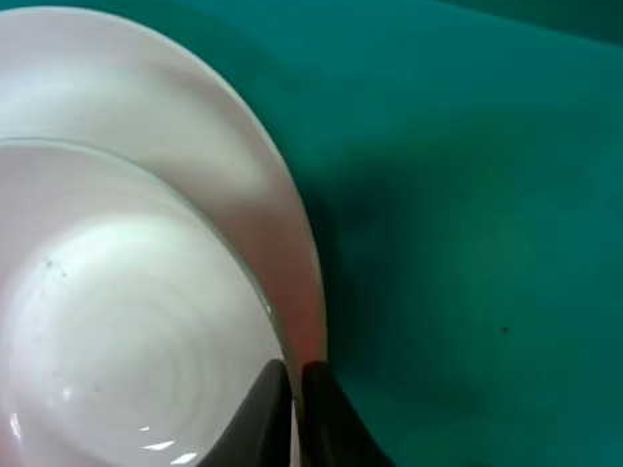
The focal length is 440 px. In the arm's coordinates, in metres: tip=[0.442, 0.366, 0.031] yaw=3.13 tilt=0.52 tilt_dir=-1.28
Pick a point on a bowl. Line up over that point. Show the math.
Bowl: at (71, 334)
Going straight down, the gripper lands at: (310, 357)
Gap right in the picture ≈ -0.071 m
Gap up in the picture ≈ 0.004 m
Picture right, in the arm's axes = (cos(yaw), sin(yaw)) = (cos(3.13), sin(3.13)) = (-1.000, 0.012)
Picture up, in the arm's axes = (-sin(yaw), cos(yaw)) = (-0.012, -1.000)
Move = gap right × picture right + gap up × picture up = -0.071 × (-1.000, 0.012) + 0.004 × (-0.012, -1.000) = (0.071, -0.005) m
Goal = tip + move = (0.442, 0.366) + (0.071, -0.005) = (0.513, 0.361) m
Distance to move = √(0.071² + (-0.005)²) = 0.071 m
Lined up to begin with (within 0.02 m)? 0.071 ≥ 0.02, so no
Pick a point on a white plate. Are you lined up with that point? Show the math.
White plate: at (206, 132)
Going straight down, the gripper lands at: (310, 357)
Gap right in the picture ≈ -0.030 m
Gap up in the picture ≈ 0.063 m
Picture right, in the arm's axes = (cos(yaw), sin(yaw)) = (cos(3.13), sin(3.13)) = (-1.000, 0.012)
Picture up, in the arm's axes = (-sin(yaw), cos(yaw)) = (-0.012, -1.000)
Move = gap right × picture right + gap up × picture up = -0.030 × (-1.000, 0.012) + 0.063 × (-0.012, -1.000) = (0.029, -0.063) m
Goal = tip + move = (0.442, 0.366) + (0.029, -0.063) = (0.471, 0.303) m
Distance to move = √(0.029² + (-0.063)²) = 0.069 m
Lined up (within 0.02 m)? 0.069 ≥ 0.02, so no
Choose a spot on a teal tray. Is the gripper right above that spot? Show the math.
Teal tray: at (514, 226)
Going straight down, the gripper lands at: (310, 357)
Gap right in the picture ≈ 0.055 m
Gap up in the picture ≈ 0.036 m
Picture right, in the arm's axes = (cos(yaw), sin(yaw)) = (cos(3.13), sin(3.13)) = (-1.000, 0.012)
Picture up, in the arm's axes = (-sin(yaw), cos(yaw)) = (-0.012, -1.000)
Move = gap right × picture right + gap up × picture up = 0.055 × (-1.000, 0.012) + 0.036 × (-0.012, -1.000) = (-0.055, -0.035) m
Goal = tip + move = (0.442, 0.366) + (-0.055, -0.035) = (0.387, 0.331) m
Distance to move = √((-0.055)² + (-0.035)²) = 0.065 m
Lined up (within 0.02 m)? 0.065 ≥ 0.02, so no
